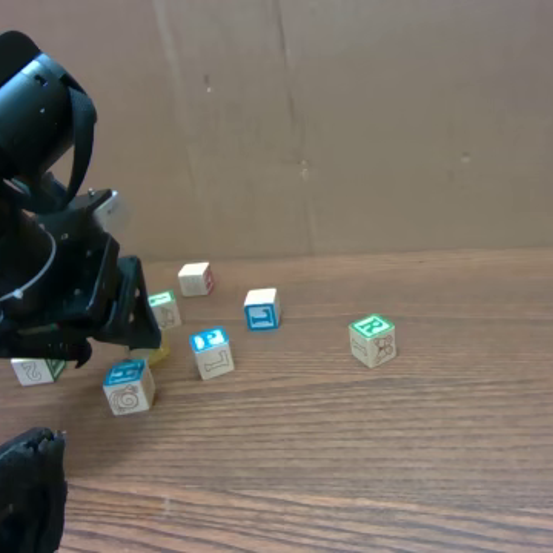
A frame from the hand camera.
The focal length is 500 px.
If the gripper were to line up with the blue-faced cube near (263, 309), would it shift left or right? left
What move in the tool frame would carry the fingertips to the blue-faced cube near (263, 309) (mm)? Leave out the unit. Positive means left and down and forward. (67, 163, 358)
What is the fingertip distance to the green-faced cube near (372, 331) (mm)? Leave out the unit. 324
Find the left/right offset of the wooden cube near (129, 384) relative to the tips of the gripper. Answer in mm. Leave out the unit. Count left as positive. 159
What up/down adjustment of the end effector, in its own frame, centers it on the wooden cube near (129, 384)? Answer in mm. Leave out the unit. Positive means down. 171
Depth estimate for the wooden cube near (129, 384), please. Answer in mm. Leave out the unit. 392
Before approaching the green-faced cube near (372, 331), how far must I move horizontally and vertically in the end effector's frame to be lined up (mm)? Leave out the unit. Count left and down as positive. (-34, 145)
